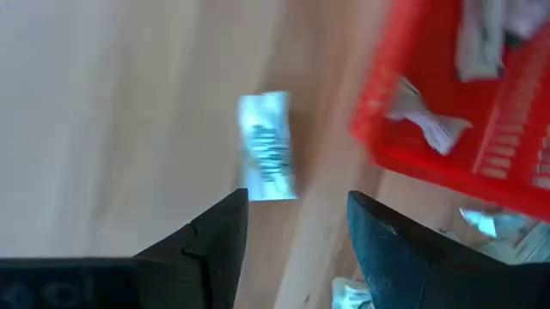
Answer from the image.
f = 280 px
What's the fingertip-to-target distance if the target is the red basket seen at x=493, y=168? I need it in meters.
0.135
